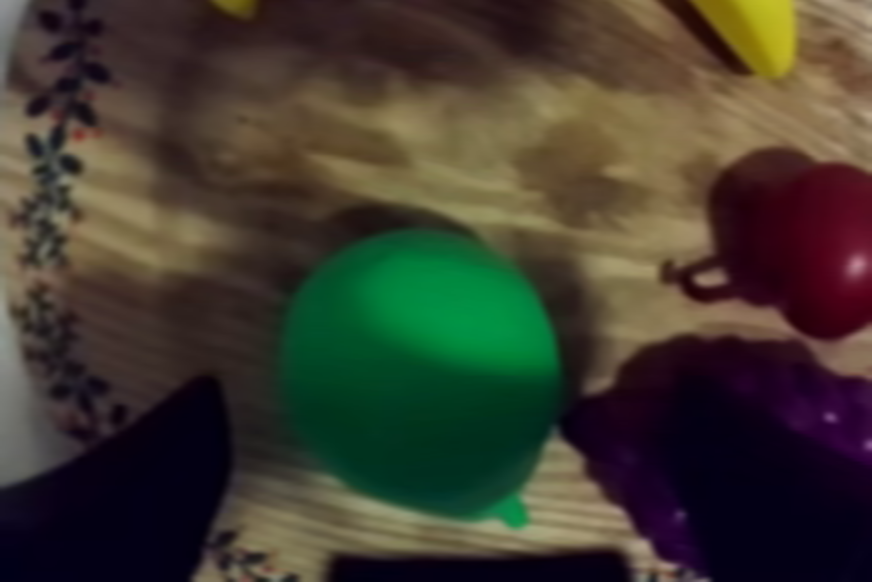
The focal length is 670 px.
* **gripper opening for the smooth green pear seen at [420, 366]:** 6 centimetres
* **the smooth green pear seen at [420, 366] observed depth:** 13 centimetres
